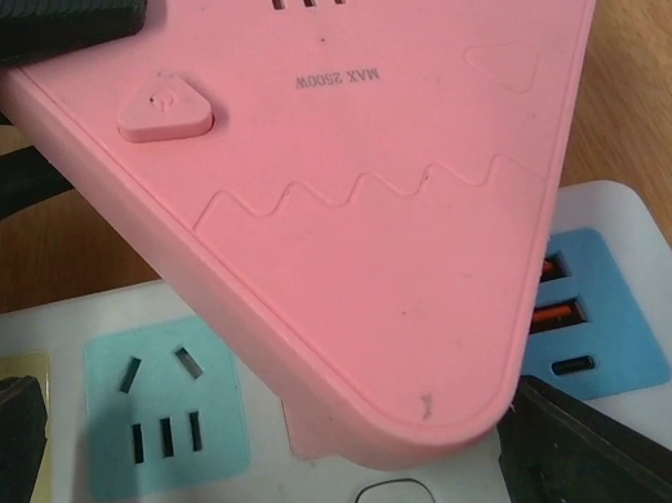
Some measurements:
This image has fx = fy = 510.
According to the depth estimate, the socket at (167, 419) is 10.7 cm from the camera.
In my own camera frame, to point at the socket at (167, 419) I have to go down.
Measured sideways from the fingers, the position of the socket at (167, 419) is 2.1 cm left.
